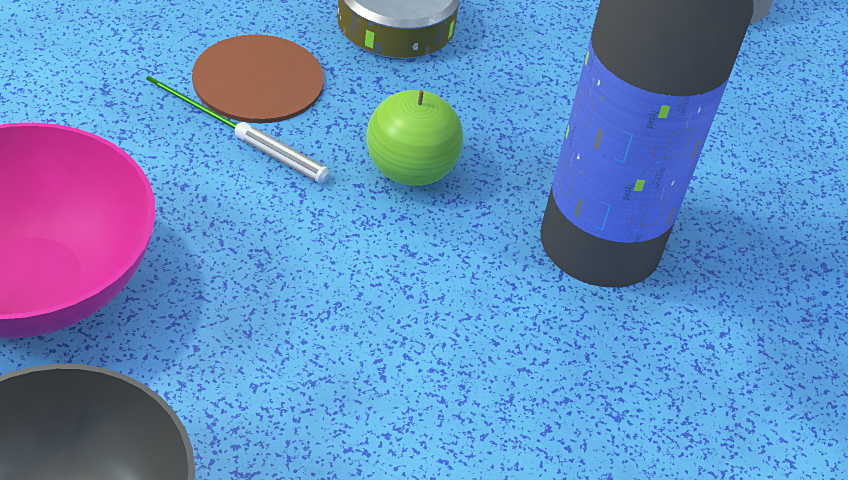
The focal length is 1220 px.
### Estimate the true distance between the screwdriver located at (261,141) and the coaster located at (257,78). Use m. Leave out the unit.
0.069

### How far back from the lens is the coaster located at (257,78) in m? Leave out the unit.
0.819

### distance camera the screwdriver located at (261,141)
Use m. Leave out the unit.
0.769

### which is nearer, point (719,111) or point (636,267)
point (636,267)

